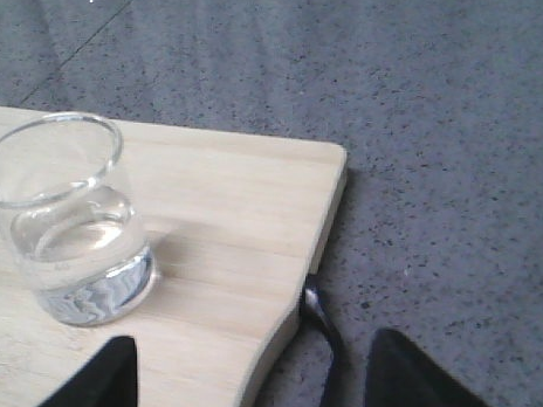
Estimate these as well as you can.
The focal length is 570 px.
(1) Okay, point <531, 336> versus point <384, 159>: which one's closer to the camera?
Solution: Point <531, 336>.
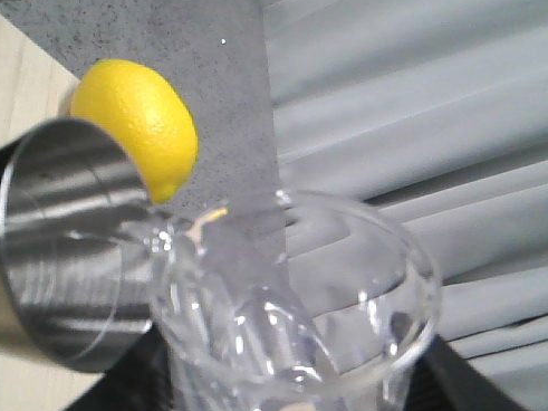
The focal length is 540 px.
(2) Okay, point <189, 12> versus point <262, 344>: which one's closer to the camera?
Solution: Point <262, 344>.
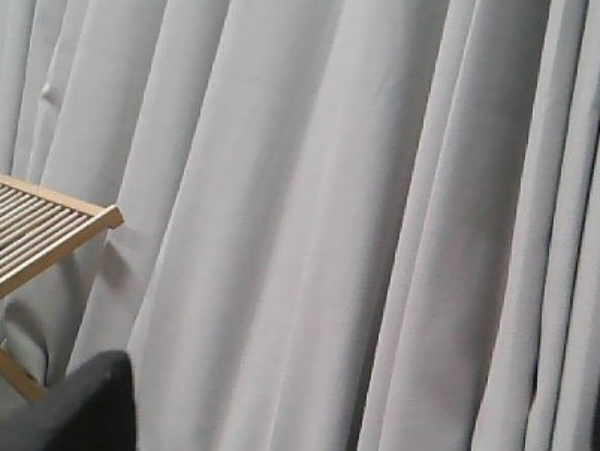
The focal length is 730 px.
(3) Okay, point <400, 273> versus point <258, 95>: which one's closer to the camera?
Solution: Point <400, 273>.
